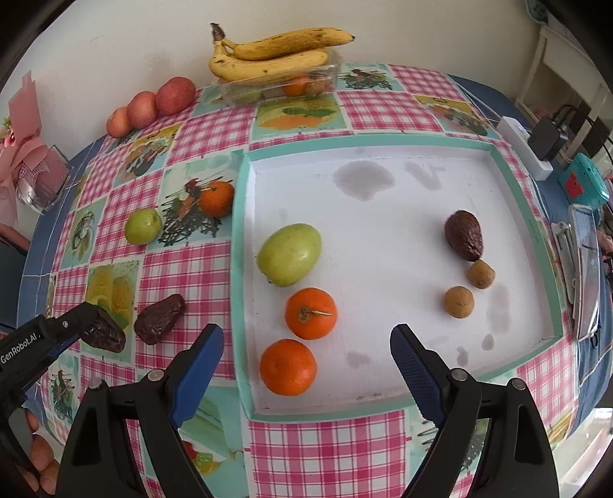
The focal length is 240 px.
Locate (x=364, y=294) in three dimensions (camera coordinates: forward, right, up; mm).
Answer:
(173, 45, -24)

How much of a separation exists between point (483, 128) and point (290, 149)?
0.950ft

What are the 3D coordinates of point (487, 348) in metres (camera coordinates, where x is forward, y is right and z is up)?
(0.145, 0.154, -0.072)

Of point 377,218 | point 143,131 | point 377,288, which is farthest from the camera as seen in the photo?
point 143,131

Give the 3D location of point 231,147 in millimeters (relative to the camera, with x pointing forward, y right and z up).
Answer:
(244, -87, 137)

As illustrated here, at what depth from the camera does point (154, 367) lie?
169 millimetres

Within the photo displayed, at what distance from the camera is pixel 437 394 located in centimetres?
6.2

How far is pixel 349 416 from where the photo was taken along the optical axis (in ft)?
0.394

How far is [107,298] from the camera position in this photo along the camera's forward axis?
199 millimetres

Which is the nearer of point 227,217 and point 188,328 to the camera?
point 188,328

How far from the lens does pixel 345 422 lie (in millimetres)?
143

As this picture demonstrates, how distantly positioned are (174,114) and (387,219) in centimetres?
40.8

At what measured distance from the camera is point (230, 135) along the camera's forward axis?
0.826 feet

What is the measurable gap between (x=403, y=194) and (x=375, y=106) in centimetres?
15.1

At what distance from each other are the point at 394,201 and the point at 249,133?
0.615 feet

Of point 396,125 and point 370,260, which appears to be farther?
point 396,125

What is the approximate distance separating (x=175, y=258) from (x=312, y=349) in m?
0.154

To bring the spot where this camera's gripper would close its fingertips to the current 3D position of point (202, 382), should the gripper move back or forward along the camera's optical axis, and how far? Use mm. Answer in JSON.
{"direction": "back", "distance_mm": 49}

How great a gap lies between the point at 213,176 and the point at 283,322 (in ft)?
0.584

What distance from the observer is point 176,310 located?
172 millimetres

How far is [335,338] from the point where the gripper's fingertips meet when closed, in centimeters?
4.5

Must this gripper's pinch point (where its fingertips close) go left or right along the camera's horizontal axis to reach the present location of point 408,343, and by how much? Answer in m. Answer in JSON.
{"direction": "right", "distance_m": 0.043}

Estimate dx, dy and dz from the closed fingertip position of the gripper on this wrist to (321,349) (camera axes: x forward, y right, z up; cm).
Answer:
(3.4, 1.0, -2.7)

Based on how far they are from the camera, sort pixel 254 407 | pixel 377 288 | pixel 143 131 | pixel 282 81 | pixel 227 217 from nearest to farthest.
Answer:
pixel 254 407, pixel 377 288, pixel 227 217, pixel 282 81, pixel 143 131

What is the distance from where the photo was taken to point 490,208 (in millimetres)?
186

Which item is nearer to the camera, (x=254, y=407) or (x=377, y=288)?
(x=254, y=407)

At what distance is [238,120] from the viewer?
0.875 feet
